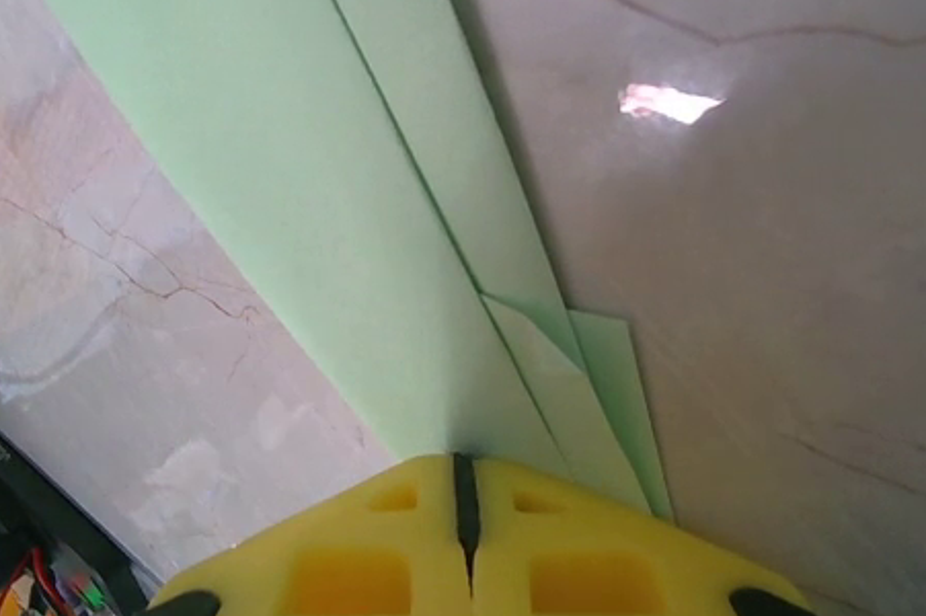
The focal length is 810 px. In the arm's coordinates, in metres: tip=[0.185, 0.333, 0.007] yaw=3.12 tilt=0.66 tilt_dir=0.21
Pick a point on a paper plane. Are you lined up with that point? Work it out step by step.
Paper plane: at (226, 11)
Spot straight below the gripper: (487, 486)
Gap right in the picture ~ -0.030 m
Gap up in the picture ~ 0.052 m
Picture right, in the arm's axes = (cos(yaw), sin(yaw)) = (cos(3.12), sin(3.12)) = (-1.000, 0.022)
Picture up, in the arm's axes = (-sin(yaw), cos(yaw)) = (-0.022, -1.000)
Move = gap right * picture right + gap up * picture up = -0.030 * (-1.000, 0.022) + 0.052 * (-0.022, -1.000) = (0.029, -0.053) m
New position = tip + move = (0.185, 0.333) + (0.029, -0.053) = (0.214, 0.280) m
Length of the move = sqrt(0.029**2 + (-0.053)**2) = 0.060 m
Lined up (within 0.02 m)? 0.060 >= 0.02, so no
